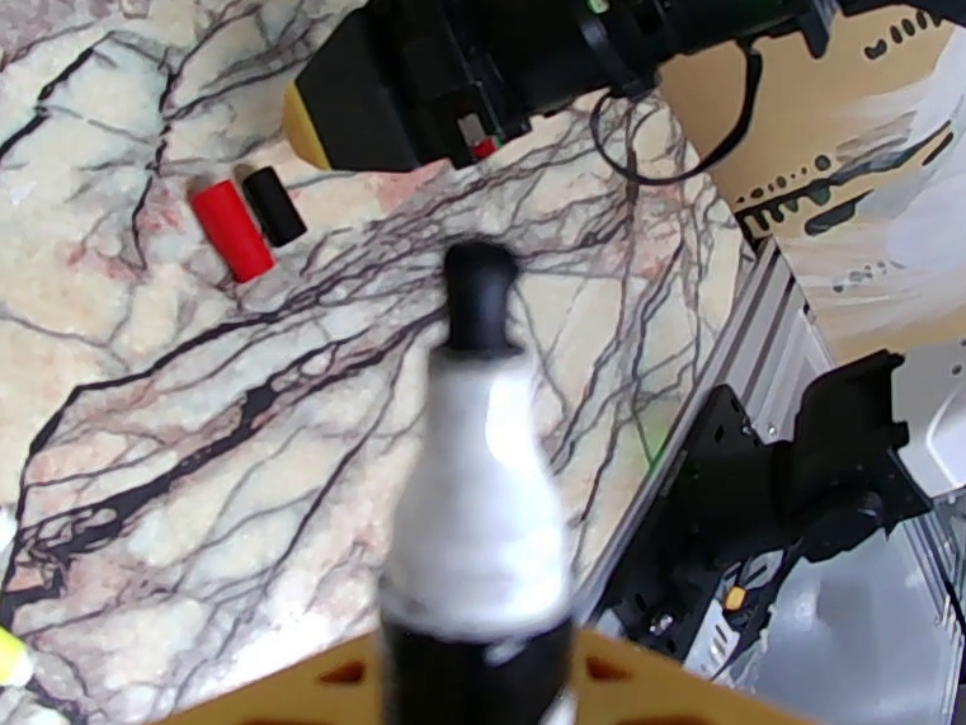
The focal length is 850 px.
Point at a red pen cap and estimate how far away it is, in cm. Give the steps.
Location: (221, 213)
Opposite edges: (208, 187), (255, 277)
Size in pixels = sqrt((255 - 208)^2 + (277 - 187)^2) = 102 px
Real size: about 3.8 cm
Distance = focal length * real size / size in pixels = 850 * 3.8 / 102 = 31.7 cm
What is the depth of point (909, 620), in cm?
66.4
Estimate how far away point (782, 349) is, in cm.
63.4
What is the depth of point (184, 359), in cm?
28.6
